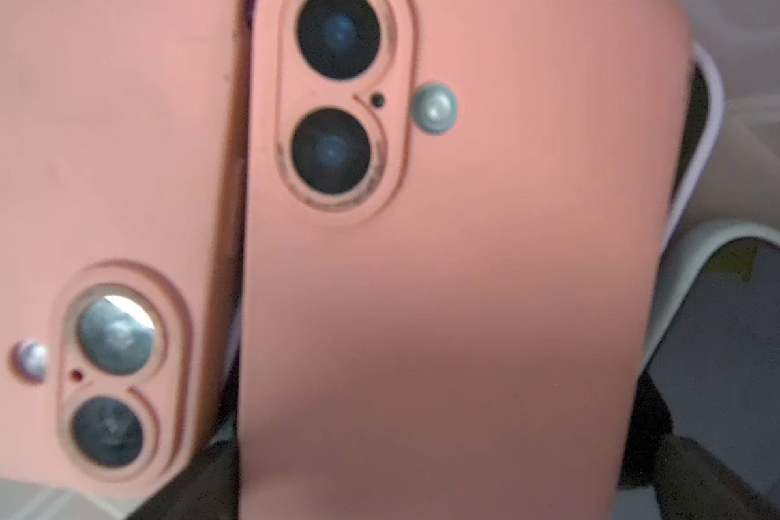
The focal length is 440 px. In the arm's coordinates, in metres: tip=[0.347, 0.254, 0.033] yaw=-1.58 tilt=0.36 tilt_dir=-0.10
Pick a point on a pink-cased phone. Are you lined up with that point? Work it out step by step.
Pink-cased phone: pixel (469, 91)
Where the gripper would land: (429, 466)
Offset right in the image ≈ 0.005 m
Offset up in the image ≈ 0.071 m
Image right, in the arm's axes = (cos(yaw), sin(yaw)) = (cos(-1.58), sin(-1.58)) = (-0.009, -1.000)
Image up, in the arm's axes = (-sin(yaw), cos(yaw)) = (1.000, -0.009)
Move = offset right × image right + offset up × image up = 0.005 × (-0.009, -1.000) + 0.071 × (1.000, -0.009) = (0.071, -0.006) m
New position = tip + move = (0.347, 0.254) + (0.071, -0.006) = (0.418, 0.248) m
Distance to move = √(0.071² + (-0.006)²) = 0.071 m
Lined up (within 0.02 m)? 0.071 ≥ 0.02, so no
